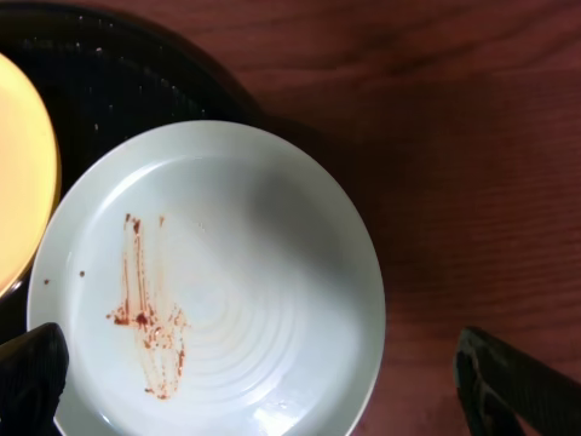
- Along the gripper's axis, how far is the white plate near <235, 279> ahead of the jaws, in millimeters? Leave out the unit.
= 112
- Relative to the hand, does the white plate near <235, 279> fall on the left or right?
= left
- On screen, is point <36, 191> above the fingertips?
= yes
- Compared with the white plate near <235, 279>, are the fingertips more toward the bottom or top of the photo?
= bottom
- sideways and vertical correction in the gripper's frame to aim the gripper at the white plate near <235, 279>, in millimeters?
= left by 12, then down by 51
